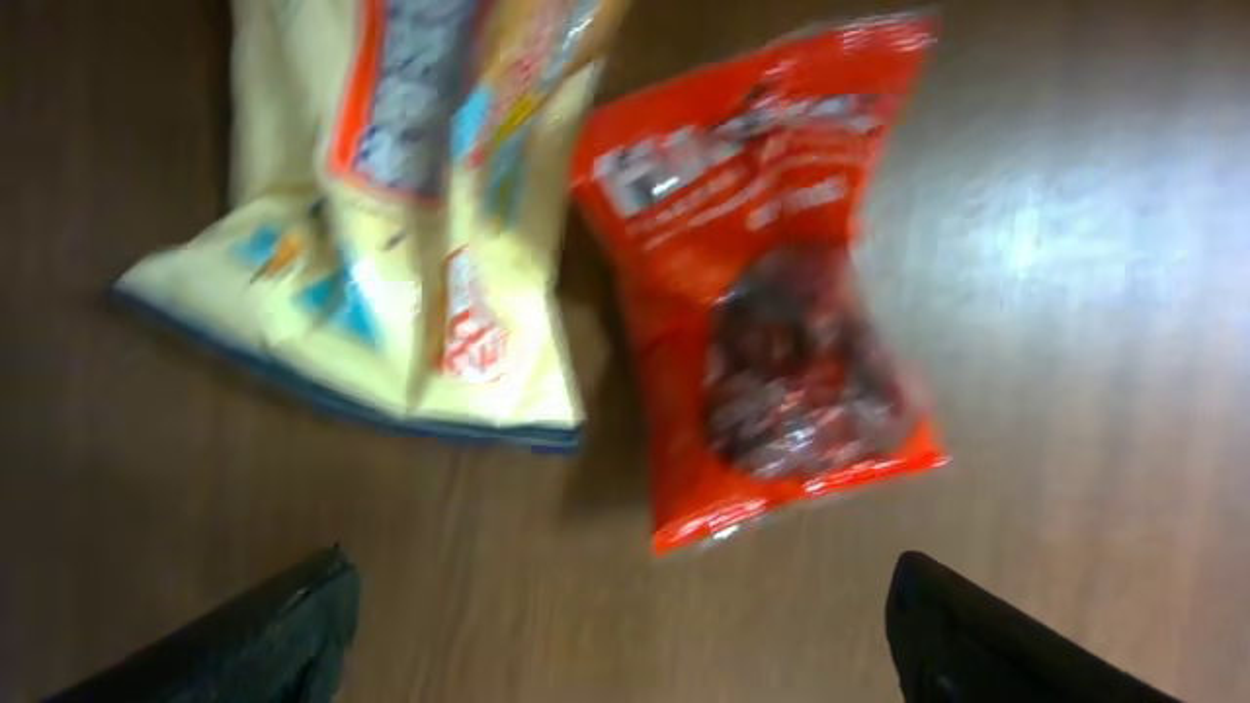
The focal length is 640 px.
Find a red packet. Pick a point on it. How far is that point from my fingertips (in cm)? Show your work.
Where the fingertips would meet: at (618, 581), depth ≈ 9.5 cm
Red packet: at (770, 293), depth ≈ 18.3 cm
Ahead = object depth - fingertip depth = 18.3 - 9.5 = 8.8 cm
Right of the fingertips ≈ 4.4 cm
Down from the fingertips ≈ -5.1 cm
Straight-line distance = √(ahead² + right² + down²) = √(8.8² + 4.4² + (-5.1)²) = 11.1 cm
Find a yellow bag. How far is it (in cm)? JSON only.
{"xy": [391, 217], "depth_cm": 17.5}
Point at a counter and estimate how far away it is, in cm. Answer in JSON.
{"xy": [1094, 235], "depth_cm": 23.7}
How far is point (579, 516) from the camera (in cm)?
22.8
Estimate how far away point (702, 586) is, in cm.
23.5
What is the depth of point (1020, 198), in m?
0.233
